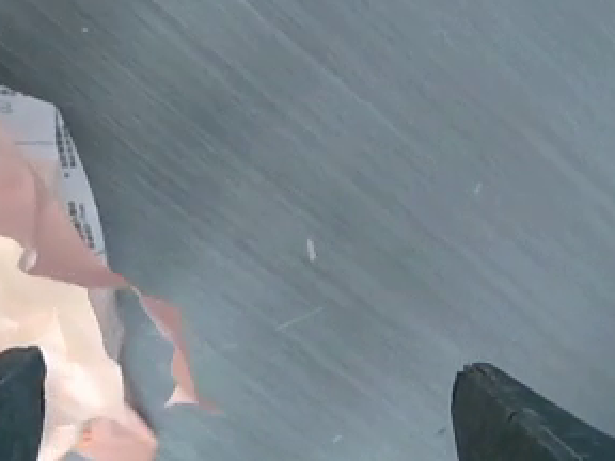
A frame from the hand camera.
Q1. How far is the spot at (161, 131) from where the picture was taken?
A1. The range from the camera to the spot at (161, 131) is 44.1 cm.

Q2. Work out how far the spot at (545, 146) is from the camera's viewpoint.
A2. The spot at (545, 146) lies at roughly 49.9 cm from the camera.

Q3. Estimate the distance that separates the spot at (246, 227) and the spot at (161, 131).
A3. The spot at (161, 131) lies at a distance from the spot at (246, 227) of about 6.9 cm.

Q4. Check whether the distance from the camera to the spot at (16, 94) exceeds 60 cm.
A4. No

